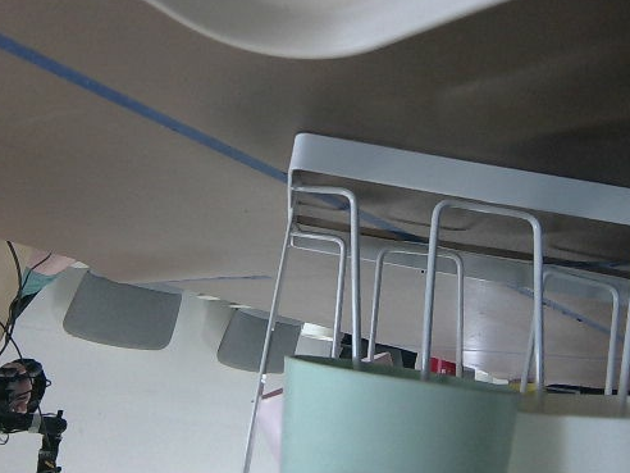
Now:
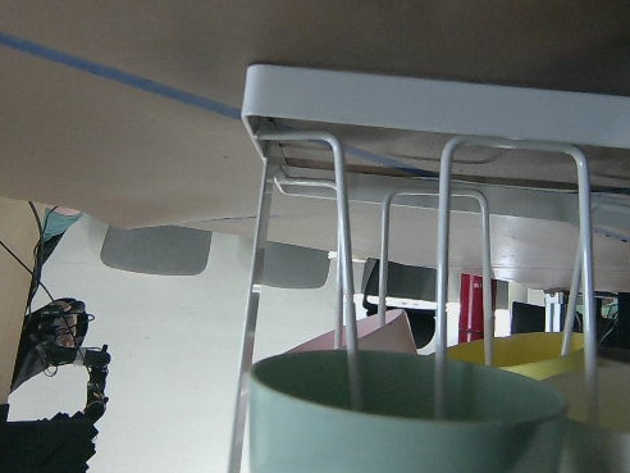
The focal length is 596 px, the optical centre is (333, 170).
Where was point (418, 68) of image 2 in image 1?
[422, 145]
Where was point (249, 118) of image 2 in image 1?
[293, 172]
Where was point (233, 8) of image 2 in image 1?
[301, 91]
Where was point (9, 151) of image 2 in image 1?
[53, 194]
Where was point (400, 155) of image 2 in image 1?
[395, 218]
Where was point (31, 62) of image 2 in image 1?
[126, 117]
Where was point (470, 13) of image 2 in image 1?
[464, 108]
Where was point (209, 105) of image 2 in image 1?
[252, 163]
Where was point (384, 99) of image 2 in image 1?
[396, 165]
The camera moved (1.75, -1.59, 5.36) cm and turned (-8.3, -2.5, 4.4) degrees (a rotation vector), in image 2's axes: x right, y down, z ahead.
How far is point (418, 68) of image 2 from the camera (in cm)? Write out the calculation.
Match in image 1: (422, 145)
Lens distortion: small
With the camera's turn undone = (422, 145) rotated by (8.3, 2.5, -4.4) degrees = (445, 49)
Disparity in x = 445 − 418 = 27 px
Pixels from centre = 445 − 333 = 112 px
Depth = (focal length × move right − pixels from centre × move ahead) ÷ disparity = (596 × 1.75 − 112 × 5.36) ÷ 27 = (1043 − 600.32) ÷ 27 = 442.68 ÷ 27 = 16.4 cm
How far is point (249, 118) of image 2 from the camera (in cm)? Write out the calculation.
Match in image 1: (293, 172)
Lens distortion: small
With the camera's turn undone = (293, 172) rotated by (8.3, 2.5, -4.4) degrees = (316, 87)
Disparity in x = 316 − 249 = 67 px
Pixels from centre = 316 − 333 = -17 px
Depth = (focal length × move right − pixels from centre × move ahead) ÷ disparity = (596 × 1.75 − (-17) × 5.36) ÷ 67 = (1043 − (-91.12)) ÷ 67 = 1134.12 ÷ 67 = 16.9 cm
